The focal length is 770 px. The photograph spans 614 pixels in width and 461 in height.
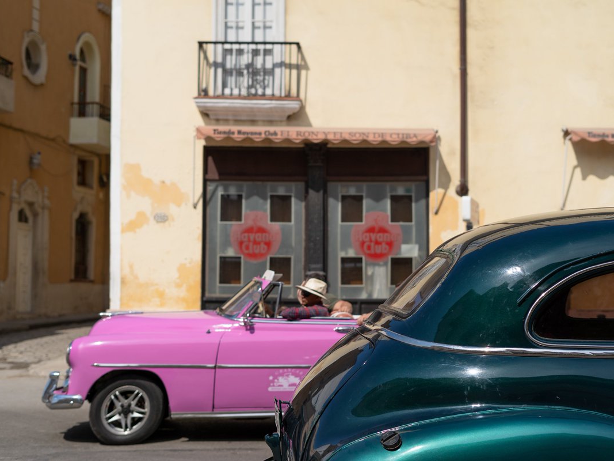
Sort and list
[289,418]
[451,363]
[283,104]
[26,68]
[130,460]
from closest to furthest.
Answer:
1. [451,363]
2. [289,418]
3. [130,460]
4. [283,104]
5. [26,68]

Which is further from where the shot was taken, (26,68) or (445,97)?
(26,68)

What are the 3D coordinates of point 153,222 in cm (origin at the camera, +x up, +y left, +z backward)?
(14, 261, -1314)

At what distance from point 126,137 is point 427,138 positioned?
510 centimetres

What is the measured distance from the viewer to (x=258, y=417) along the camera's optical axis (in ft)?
21.6

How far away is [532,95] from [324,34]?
12.3ft

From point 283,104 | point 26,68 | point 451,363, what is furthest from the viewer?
point 26,68

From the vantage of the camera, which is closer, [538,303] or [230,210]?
[538,303]

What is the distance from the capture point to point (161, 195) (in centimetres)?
1318

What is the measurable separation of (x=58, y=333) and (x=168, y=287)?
17.8 ft

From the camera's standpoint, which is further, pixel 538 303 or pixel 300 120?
pixel 300 120

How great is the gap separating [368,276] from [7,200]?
39.8 feet

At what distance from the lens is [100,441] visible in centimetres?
662

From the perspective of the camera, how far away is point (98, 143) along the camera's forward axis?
76.8 feet

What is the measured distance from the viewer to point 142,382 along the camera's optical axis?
6.56 meters

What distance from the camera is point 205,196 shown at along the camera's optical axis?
13.3 meters

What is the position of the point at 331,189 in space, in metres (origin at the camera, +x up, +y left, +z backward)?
(0.71, -0.42, -13.30)

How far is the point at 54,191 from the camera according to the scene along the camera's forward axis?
23293 mm

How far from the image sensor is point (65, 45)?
24.0 metres

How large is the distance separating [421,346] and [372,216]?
10.6 metres

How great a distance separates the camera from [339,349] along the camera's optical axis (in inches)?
125

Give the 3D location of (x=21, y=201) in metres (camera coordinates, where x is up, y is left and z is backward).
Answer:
(0.81, 7.97, -21.53)

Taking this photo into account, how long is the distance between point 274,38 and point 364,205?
3.28 m
